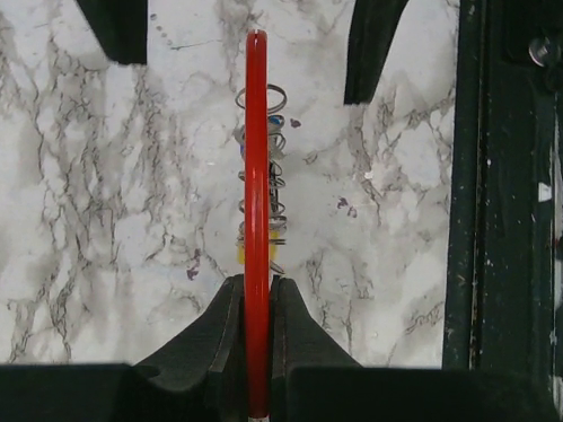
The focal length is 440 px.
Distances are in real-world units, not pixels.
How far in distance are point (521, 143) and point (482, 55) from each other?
9.0 cm

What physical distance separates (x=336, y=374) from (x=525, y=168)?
0.418 m

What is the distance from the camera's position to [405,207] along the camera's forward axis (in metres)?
0.375

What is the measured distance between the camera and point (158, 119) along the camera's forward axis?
0.375 meters

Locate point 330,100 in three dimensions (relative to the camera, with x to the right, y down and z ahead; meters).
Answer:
(0.042, -0.095, 0.389)

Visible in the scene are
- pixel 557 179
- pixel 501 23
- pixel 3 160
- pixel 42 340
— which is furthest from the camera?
pixel 501 23

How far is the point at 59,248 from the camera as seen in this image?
34.9cm

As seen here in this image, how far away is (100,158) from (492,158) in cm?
33.8

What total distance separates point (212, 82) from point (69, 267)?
0.193 meters

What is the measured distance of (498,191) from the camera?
0.387m

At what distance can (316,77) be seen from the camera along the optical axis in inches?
15.44

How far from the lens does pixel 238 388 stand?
89 millimetres

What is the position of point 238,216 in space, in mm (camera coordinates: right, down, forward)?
(-35, 4, 364)

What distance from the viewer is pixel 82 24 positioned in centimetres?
38.7

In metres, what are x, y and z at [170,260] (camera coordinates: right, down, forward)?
(-0.088, 0.039, 0.353)

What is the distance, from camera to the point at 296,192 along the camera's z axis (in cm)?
37.1

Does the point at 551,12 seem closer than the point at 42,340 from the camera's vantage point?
No

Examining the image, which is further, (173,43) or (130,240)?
(173,43)

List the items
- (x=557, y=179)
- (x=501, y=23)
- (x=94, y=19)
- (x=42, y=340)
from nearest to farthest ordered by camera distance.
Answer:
(x=94, y=19), (x=42, y=340), (x=557, y=179), (x=501, y=23)

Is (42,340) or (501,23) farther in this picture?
(501,23)

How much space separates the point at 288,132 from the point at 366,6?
0.271 meters

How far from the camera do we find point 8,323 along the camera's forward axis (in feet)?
1.100

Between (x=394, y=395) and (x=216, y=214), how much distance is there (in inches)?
13.26
